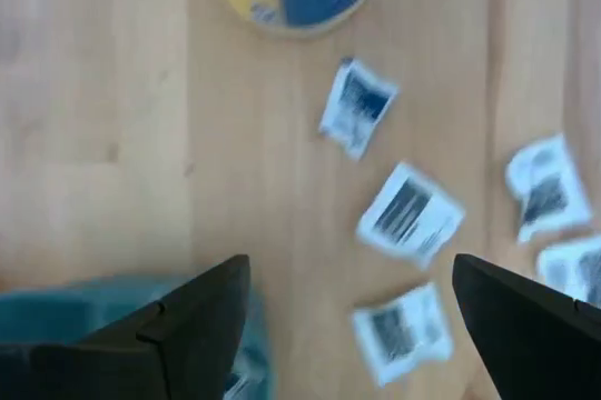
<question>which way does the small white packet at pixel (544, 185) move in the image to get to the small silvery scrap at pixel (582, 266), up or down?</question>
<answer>down</answer>
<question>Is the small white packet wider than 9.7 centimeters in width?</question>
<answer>no</answer>
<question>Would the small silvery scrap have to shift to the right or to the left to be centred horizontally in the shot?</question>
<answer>left</answer>
